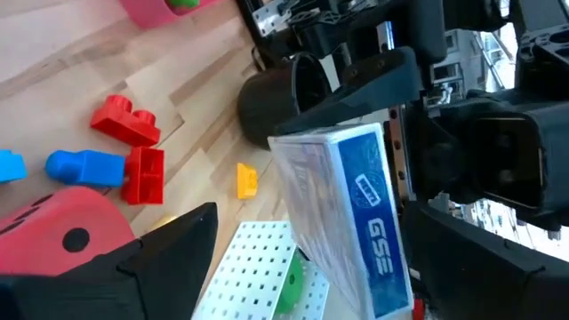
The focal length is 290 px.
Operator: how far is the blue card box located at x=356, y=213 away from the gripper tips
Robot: approximately 2.1 centimetres
